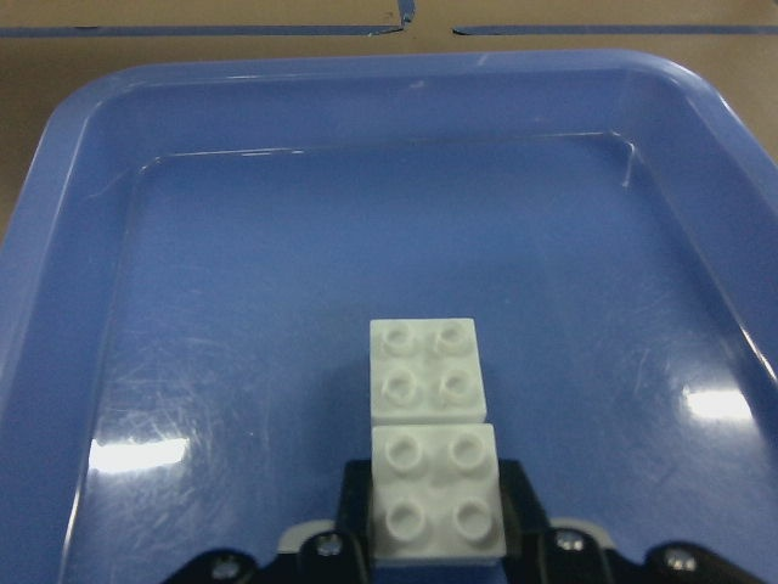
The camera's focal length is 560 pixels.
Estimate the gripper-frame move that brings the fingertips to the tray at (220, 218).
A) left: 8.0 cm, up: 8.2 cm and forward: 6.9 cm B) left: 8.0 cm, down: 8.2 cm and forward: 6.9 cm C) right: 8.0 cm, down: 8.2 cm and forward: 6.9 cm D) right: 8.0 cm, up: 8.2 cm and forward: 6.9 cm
A
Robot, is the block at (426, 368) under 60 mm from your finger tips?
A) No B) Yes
B
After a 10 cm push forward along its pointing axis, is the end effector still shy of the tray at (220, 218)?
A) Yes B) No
B
